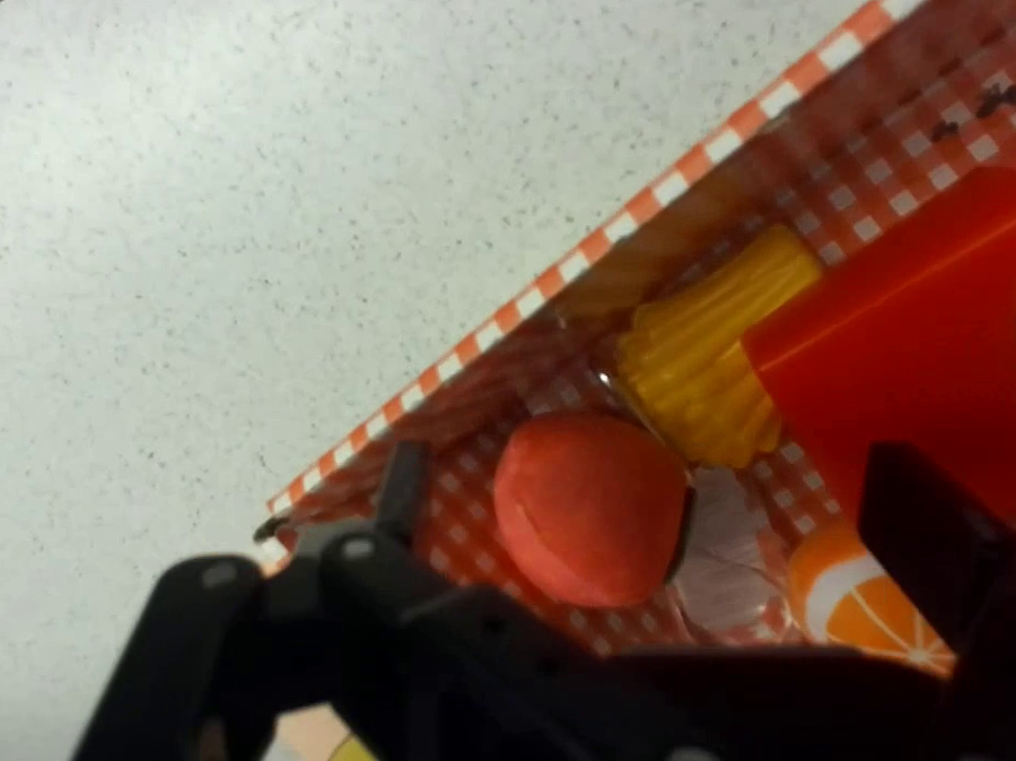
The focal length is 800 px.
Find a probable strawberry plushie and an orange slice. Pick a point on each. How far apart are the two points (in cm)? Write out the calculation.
Probable strawberry plushie: at (592, 511), depth ≈ 19.1 cm
Orange slice: at (859, 604), depth ≈ 20.3 cm
Difference in the image plane ≈ 7.4 cm
Depth difference = 20.3 − 19.1 = 1.2 cm
Total distance = √(difference in the image plane² + depth difference²) = √(7.4² + 1.2²) = 7.5 cm
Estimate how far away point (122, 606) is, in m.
0.349
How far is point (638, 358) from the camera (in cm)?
21.3
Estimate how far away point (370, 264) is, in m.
0.262
